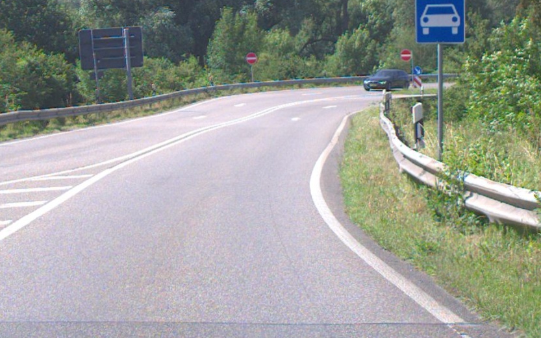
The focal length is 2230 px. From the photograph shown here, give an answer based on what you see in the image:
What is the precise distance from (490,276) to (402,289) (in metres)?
0.65

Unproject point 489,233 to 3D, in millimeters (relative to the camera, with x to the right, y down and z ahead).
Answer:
(2045, 593, 21035)

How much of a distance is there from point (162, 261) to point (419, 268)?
211 cm

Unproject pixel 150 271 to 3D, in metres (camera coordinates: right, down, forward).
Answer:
(-0.94, 0.80, 17.42)

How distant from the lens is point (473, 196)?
21.3 m

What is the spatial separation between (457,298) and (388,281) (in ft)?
4.11

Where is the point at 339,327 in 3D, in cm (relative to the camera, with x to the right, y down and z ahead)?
(42, 96, 1363)

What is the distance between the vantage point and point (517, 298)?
14.5 m

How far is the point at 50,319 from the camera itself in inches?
540

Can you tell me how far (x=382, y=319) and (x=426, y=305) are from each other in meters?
1.11

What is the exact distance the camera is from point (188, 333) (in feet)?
42.9

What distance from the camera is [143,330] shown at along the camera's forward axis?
13.2 m

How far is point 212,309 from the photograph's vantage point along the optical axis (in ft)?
47.7

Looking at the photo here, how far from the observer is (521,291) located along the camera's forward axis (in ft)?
49.2

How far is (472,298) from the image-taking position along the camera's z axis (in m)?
15.4

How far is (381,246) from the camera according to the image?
20.7 m

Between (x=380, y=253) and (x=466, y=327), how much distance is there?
6.06 m
